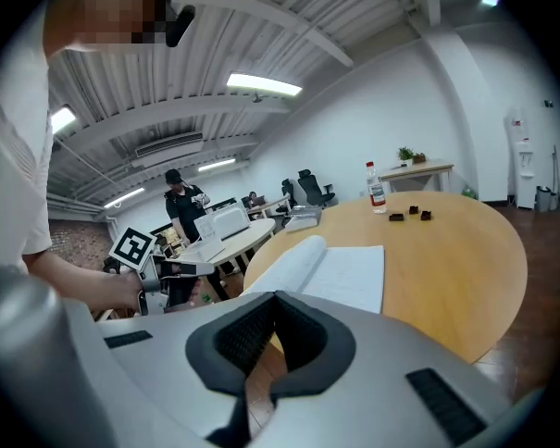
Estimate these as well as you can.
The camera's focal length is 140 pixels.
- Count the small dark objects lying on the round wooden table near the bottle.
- Three small dark objects
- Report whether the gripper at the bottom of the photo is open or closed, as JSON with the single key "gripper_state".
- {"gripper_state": "closed"}
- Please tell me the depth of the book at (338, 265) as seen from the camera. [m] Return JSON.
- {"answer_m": 0.33}
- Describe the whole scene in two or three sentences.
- This is a wide-angle view of an office-like room with white walls, a corrugated ceiling and bright strip lights. A round wooden table holds an open book with blank-looking pages, a bottle and some small dark items, while a person at the left holds a device with a black-and-white square marker. Further back are other people, a desk, office chairs and a small table with plants.
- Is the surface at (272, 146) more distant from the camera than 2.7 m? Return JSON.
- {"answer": true}
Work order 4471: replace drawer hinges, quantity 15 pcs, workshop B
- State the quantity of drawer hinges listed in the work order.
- 15 pcs
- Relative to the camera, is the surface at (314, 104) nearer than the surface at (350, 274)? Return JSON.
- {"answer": false}
